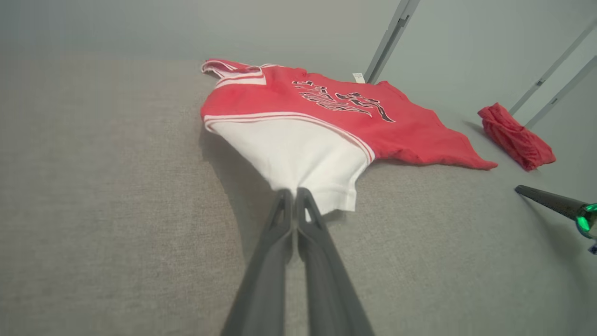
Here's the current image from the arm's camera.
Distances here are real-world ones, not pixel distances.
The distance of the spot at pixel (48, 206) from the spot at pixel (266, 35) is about 0.613 m.
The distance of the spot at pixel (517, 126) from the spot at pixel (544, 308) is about 0.362 m.
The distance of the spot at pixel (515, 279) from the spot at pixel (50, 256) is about 0.362 m.
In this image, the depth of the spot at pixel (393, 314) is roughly 0.153 m.
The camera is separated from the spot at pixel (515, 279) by 0.213 m.
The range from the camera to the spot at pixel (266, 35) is 0.594 m.
